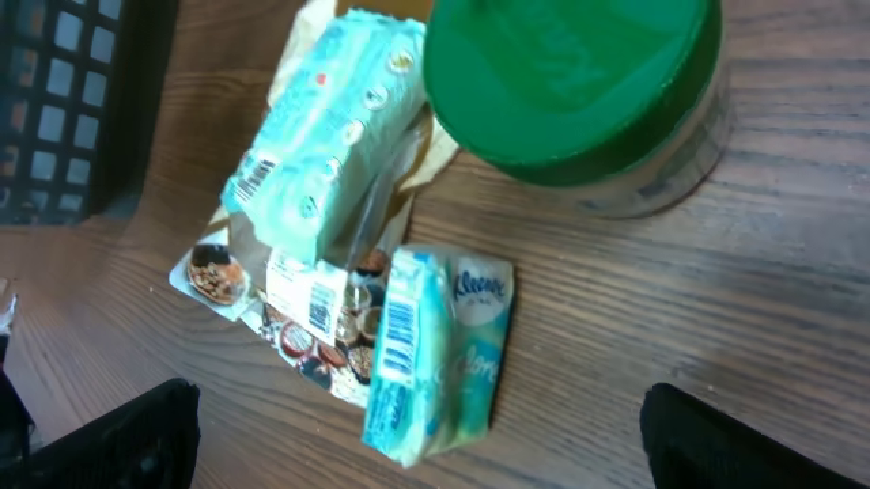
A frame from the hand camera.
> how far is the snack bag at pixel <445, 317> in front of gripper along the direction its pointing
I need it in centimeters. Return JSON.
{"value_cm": 5.3}
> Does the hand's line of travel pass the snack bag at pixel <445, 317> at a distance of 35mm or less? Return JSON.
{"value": true}
